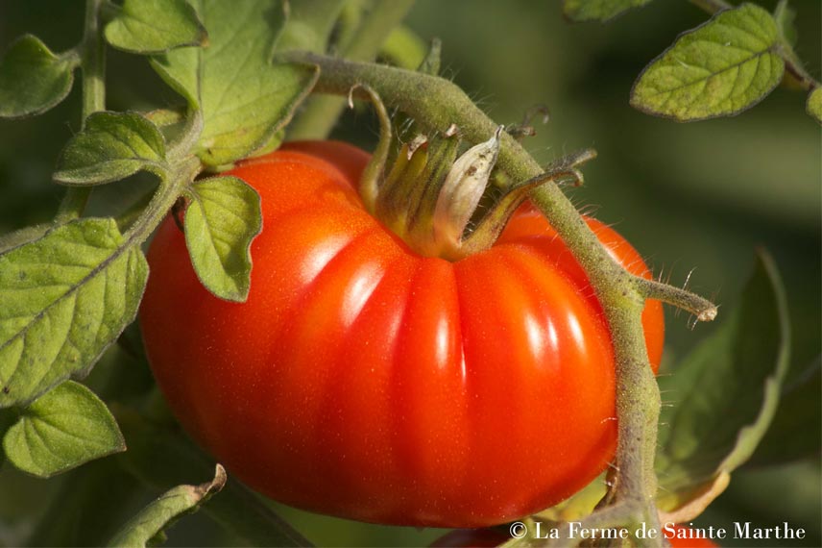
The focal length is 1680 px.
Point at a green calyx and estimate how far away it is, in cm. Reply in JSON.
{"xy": [447, 188], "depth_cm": 30.0}
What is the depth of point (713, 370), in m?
0.39
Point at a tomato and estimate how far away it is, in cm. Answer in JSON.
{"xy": [390, 358], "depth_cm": 28.4}
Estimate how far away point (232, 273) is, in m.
0.28
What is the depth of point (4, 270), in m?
0.27
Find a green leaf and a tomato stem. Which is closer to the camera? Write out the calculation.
Green leaf: at (724, 392), depth ≈ 37.9 cm
Tomato stem: at (578, 240), depth ≈ 29.1 cm
Compare the depths: 29.1 < 37.9
Closer to the camera: tomato stem
